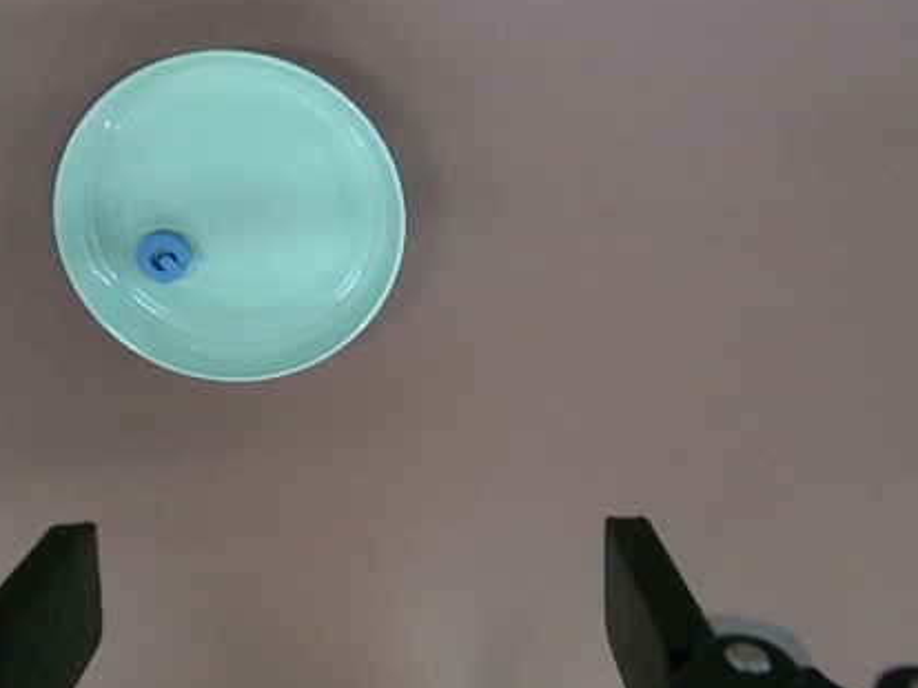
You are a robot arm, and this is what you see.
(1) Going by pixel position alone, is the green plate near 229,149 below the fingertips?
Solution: no
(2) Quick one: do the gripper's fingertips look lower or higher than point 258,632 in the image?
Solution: higher
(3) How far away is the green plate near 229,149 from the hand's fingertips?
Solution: 357 millimetres
